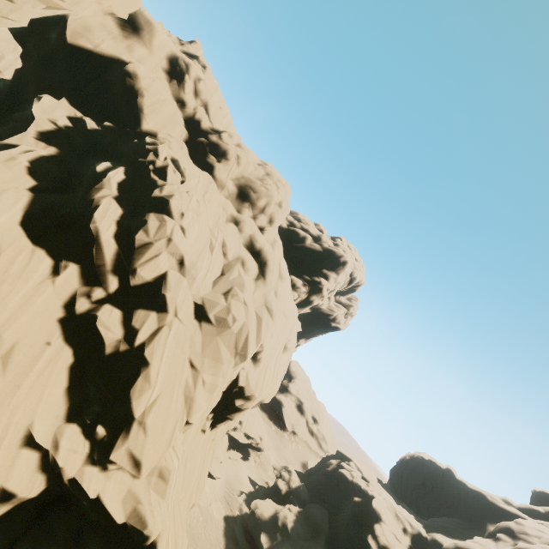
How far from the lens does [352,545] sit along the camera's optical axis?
41625 mm

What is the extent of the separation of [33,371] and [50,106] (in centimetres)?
1683

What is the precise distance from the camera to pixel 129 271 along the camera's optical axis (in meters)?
14.7

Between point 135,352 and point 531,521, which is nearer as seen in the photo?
point 135,352

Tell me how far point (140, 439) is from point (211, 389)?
428 centimetres

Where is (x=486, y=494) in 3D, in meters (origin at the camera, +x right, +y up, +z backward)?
(39.20, -40.63, -50.69)

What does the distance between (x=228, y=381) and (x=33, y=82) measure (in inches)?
1023

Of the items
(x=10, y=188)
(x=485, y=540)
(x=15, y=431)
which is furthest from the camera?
(x=485, y=540)

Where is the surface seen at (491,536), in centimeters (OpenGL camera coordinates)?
(3393, -4105, -4300)

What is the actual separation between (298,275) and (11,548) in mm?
34934

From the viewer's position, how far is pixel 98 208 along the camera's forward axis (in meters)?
14.6

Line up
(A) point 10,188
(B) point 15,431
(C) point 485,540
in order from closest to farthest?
(B) point 15,431
(A) point 10,188
(C) point 485,540

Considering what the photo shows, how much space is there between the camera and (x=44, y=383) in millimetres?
10984

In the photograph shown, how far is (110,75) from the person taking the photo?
22.7 m

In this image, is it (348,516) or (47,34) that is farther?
(348,516)

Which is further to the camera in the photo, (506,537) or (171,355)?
(506,537)

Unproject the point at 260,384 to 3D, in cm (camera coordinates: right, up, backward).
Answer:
(-111, -861, -2145)

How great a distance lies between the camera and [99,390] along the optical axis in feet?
40.2

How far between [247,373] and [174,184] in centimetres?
1438

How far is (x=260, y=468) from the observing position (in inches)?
2685

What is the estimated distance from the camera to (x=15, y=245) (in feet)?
39.7

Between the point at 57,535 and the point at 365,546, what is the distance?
47741 mm

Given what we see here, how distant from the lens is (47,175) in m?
15.1
